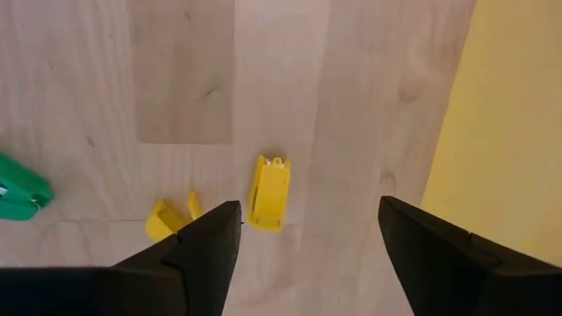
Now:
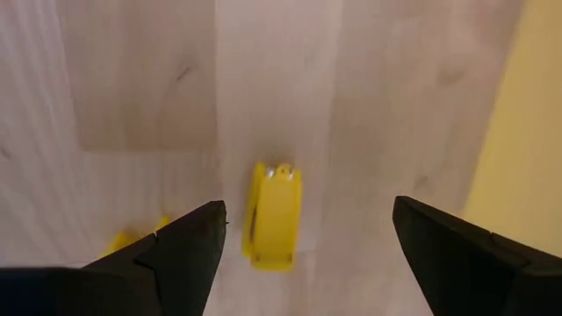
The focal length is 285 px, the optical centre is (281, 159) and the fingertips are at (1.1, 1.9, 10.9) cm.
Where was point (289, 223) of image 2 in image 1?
[281, 199]
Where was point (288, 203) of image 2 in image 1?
[280, 184]
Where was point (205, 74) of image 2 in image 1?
[225, 92]
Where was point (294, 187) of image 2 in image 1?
[285, 174]
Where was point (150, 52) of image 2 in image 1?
[189, 75]
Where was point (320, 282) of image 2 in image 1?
[305, 249]
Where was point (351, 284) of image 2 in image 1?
[330, 252]
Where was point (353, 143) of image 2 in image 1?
[332, 144]
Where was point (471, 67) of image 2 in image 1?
[424, 90]
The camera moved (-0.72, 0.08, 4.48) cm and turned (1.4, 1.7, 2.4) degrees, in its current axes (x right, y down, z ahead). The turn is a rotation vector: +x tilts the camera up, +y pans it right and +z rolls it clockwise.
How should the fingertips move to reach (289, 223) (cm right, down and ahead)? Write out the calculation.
Same point in image 1: (281, 199)
Lens distortion: small
Without the rotation = (281, 199) rotated by (-1.4, -1.7, -2.4) degrees = (274, 206)
Disparity in y = 206 - 223 = -17 px
Pixels from centre = 206 - 159 = 47 px
Depth = (focal length * move down - pixels from centre * move ahead) / disparity = (285 * 0.08 - 47 * 4.48) / (-17) = (22.8 - 210.56) / (-17) = -187.76 / (-17) = 11.0 cm
Right of the camera = (x - centre x) * depth / focal length = (289 - 281) * 11.0 / 285 = 0.3 cm
Down from the camera = (y - centre y) * depth / focal length = (223 - 159) * 11.0 / 285 = 2.5 cm
Offset = (right, down, depth) - fingertips = (0.3, 2.5, 11.0) - (1.1, 1.9, 10.9) = (-0.8, 0.6, 0.1) cm
Is that point where the fingertips would close? yes
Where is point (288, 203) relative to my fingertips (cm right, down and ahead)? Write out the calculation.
Same point in image 1: (280, 184)
Lens distortion: small
Without the rotation = (280, 184) rotated by (-1.4, -1.7, -2.4) degrees = (273, 191)
Disparity in x = 273 - 288 = -15 px
Pixels from centre = 273 - 281 = -8 px
Depth = (focal length * move right - pixels from centre * move ahead) / disparity = (285 * (-0.72) - (-8) * 4.48) / (-15) = (-205.2 - (-35.84)) / (-15) = -169.36 / (-15) = 11.3 cm
Right of the camera = (x - centre x) * depth / focal length = (288 - 281) * 11.3 / 285 = 0.3 cm
Down from the camera = (y - centre y) * depth / focal length = (203 - 159) * 11.3 / 285 = 1.7 cm
Offset = (right, down, depth) - fingertips = (0.3, 1.7, 11.3) - (1.1, 1.9, 10.9) = (-0.8, -0.2, 0.4) cm
Is that point where the fingertips would close? yes
